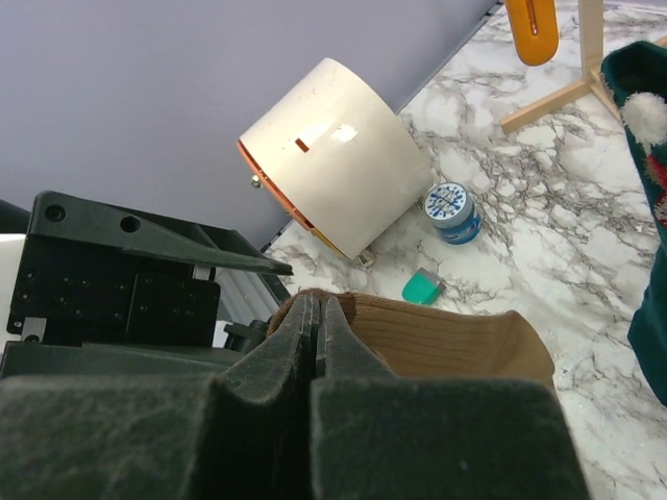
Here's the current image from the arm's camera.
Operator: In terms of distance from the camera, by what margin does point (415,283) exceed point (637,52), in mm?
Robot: 443 millimeters
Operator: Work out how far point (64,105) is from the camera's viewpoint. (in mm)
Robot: 548 millimeters
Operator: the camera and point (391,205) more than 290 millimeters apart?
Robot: yes
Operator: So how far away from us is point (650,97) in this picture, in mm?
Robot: 127 millimeters
